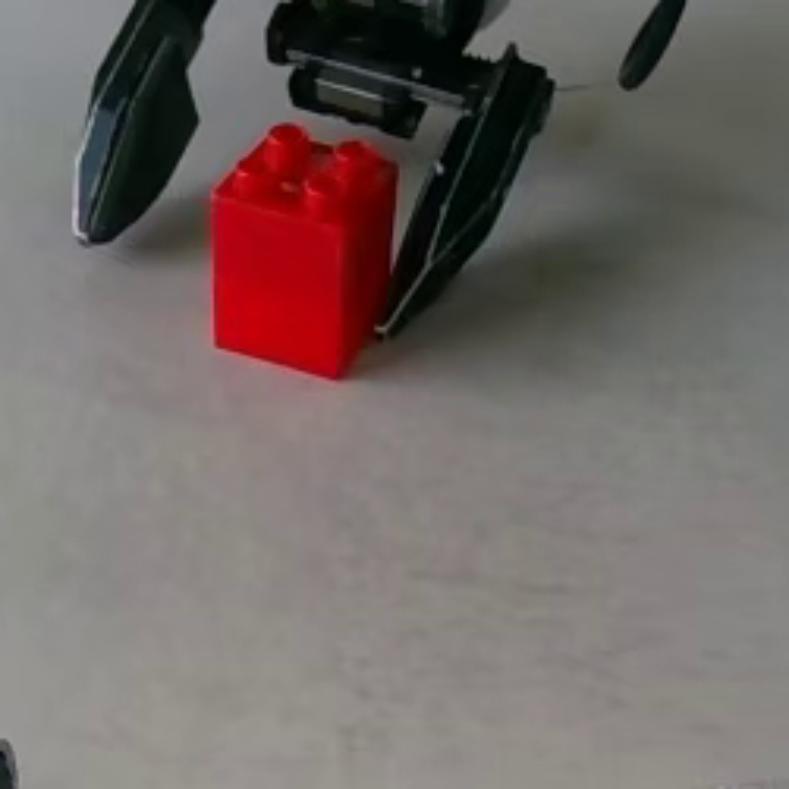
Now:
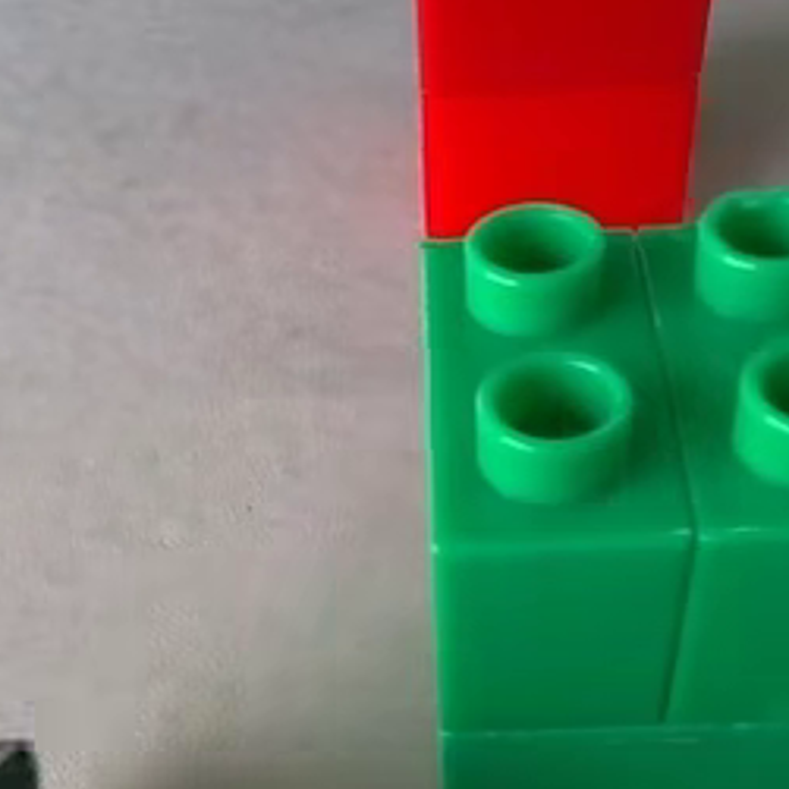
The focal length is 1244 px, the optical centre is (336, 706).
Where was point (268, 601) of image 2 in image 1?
[26, 502]
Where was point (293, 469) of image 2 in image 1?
[75, 451]
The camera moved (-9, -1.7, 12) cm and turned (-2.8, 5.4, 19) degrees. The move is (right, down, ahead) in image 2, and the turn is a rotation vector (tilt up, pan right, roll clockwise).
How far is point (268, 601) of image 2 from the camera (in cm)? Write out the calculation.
In image 1: (26, 502)
Lens distortion: small
With the camera's turn undone = (26, 502) rotated by (2.8, -5.4, -19) degrees = (-165, 569)
Disparity in x = -165 - 268 = -433 px
Pixels from centre = -165 - 336 = -501 px
Depth = (focal length * move right - pixels from centre * move ahead) / disparity = (1244 * (-9) - (-501) * 12) / (-433) = (-11196 - (-6012)) / (-433) = -5184 / (-433) = 12.0 cm
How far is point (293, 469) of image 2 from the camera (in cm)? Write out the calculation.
In image 1: (75, 451)
Lens distortion: small
With the camera's turn undone = (75, 451) rotated by (2.8, -5.4, -19) degrees = (-134, 503)
Disparity in x = -134 - 293 = -427 px
Pixels from centre = -134 - 336 = -470 px
Depth = (focal length * move right - pixels from centre * move ahead) / disparity = (1244 * (-9) - (-470) * 12) / (-427) = (-11196 - (-5640)) / (-427) = -5556 / (-427) = 13.0 cm
